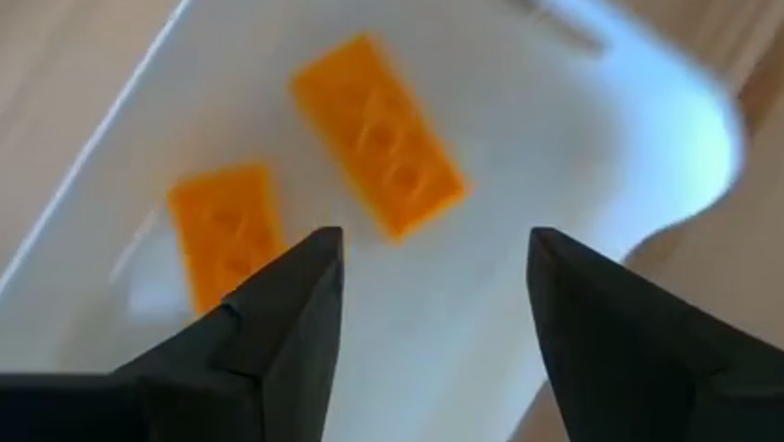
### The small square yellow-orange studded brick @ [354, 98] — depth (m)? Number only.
0.201

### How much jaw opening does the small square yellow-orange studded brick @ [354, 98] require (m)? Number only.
0.032

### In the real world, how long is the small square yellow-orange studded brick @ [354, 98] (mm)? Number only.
66

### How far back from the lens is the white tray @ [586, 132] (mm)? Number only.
233

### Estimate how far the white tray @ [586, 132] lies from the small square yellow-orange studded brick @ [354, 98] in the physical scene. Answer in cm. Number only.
9.4

